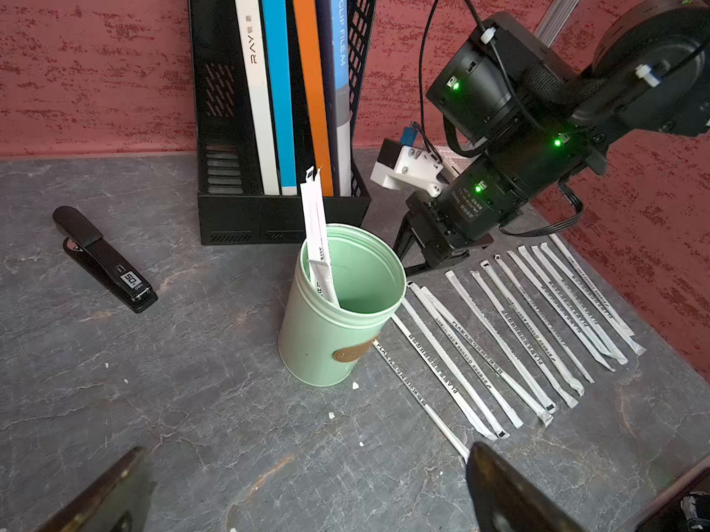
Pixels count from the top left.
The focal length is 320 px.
Question: Seen from the reverse side of a transparent slide of this photo, which side of the black stapler is the mint-green cup on: right or left?
a) right b) left
Answer: b) left

Question: When the black stapler is pulled away from the mint-green cup, which side of the black stapler goes first, left or right?
a) left b) right
Answer: a) left

Question: Which of the black stapler or the mint-green cup survives longer if the picture is cropped downward from its top?
a) the mint-green cup b) the black stapler
Answer: a) the mint-green cup

